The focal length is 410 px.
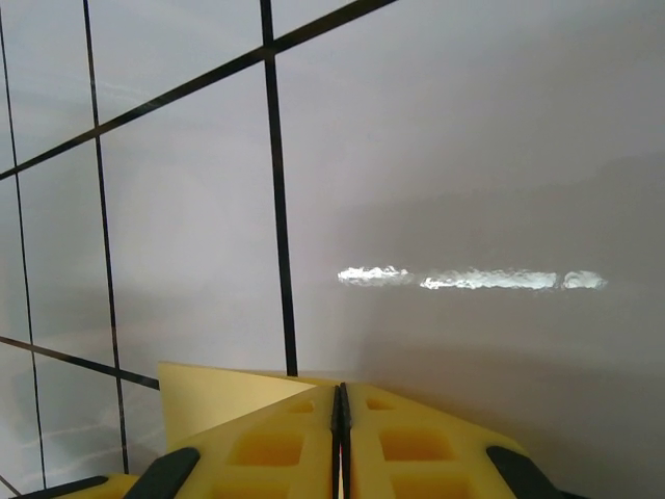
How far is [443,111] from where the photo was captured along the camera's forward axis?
0.081m

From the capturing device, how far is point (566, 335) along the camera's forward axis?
0.070 metres

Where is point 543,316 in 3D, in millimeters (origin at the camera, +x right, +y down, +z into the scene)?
(38, 11, 72)

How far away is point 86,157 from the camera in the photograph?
0.174 meters

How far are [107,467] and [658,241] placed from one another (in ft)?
0.711

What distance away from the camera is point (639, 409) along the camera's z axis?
65 mm

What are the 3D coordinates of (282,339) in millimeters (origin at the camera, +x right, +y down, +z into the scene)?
(-14, 23, 111)

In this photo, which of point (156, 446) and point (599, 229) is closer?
point (599, 229)

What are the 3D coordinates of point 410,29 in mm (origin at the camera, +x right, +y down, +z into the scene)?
(16, -46, 83)

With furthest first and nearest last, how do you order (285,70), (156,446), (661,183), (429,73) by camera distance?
(156,446) > (285,70) > (429,73) > (661,183)

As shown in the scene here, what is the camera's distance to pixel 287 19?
103 millimetres

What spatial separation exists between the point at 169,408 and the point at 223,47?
4.82 inches

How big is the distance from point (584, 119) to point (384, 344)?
0.189 ft

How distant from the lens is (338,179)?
9.7cm

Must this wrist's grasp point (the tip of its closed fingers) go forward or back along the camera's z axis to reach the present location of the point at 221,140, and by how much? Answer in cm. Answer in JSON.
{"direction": "forward", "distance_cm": 2.8}

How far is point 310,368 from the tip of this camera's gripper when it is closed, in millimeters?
16

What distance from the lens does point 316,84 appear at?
99 millimetres

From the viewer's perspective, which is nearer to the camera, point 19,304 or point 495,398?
point 495,398

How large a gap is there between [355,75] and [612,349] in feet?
0.242

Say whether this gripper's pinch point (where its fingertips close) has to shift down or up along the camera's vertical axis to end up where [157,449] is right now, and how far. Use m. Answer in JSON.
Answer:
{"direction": "down", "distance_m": 0.040}

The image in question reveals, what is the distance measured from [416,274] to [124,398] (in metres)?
0.143

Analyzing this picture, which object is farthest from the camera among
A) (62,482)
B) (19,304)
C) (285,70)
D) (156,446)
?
(19,304)

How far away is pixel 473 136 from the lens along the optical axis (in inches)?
3.05

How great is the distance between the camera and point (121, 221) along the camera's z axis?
16.0 centimetres

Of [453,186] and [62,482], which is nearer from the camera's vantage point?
[453,186]

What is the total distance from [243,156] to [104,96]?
0.087 metres

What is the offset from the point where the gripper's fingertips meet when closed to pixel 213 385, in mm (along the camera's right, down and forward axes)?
(-40, 8, 38)
